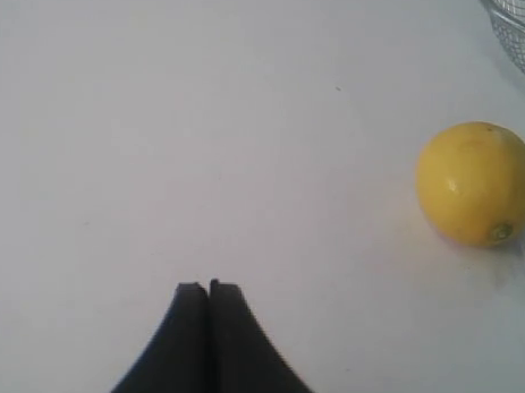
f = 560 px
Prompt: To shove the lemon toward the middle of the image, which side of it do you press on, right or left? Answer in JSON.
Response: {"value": "right"}

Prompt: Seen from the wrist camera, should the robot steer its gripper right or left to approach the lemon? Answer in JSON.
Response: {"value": "right"}

